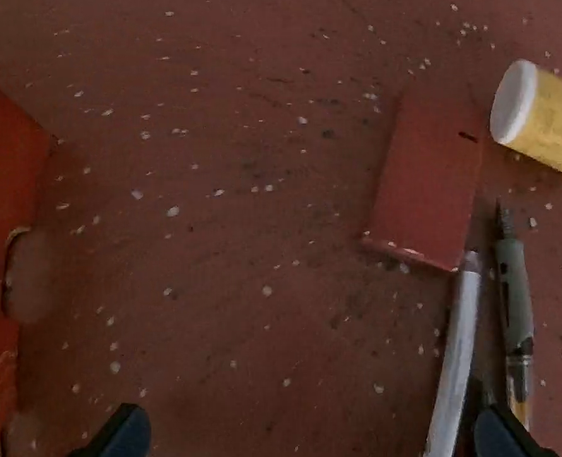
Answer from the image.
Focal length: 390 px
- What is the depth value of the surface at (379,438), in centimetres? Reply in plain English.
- The surface at (379,438) sits 11.0 cm from the camera.
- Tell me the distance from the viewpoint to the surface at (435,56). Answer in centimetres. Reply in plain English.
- In this image, the depth of the surface at (435,56) is roughly 14.7 cm.
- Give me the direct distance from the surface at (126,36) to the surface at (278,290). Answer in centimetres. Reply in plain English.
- From the surface at (126,36) to the surface at (278,290) it is 14.5 cm.
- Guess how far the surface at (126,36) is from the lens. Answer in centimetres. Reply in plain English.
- The picture puts the surface at (126,36) at a depth of 16.5 cm.
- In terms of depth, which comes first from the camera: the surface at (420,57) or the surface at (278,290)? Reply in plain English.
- Measured from the camera, the closer of the surface at (420,57) and the surface at (278,290) is the surface at (278,290).
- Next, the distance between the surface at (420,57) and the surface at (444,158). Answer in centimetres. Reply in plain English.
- The segment joining the surface at (420,57) and the surface at (444,158) has a length of 5.0 cm.
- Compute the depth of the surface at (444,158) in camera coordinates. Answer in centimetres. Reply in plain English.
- The surface at (444,158) lies at roughly 13.2 cm from the camera.
